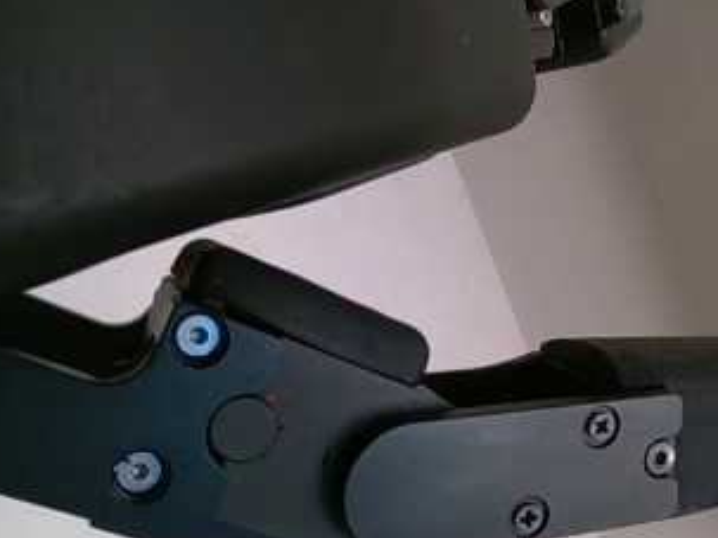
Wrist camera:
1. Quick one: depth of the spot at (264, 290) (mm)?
82 mm
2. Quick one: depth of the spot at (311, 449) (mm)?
83 mm
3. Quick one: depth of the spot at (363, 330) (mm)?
84 mm
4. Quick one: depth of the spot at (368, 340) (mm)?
84 mm
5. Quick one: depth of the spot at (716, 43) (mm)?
462 mm
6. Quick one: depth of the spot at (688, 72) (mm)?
476 mm
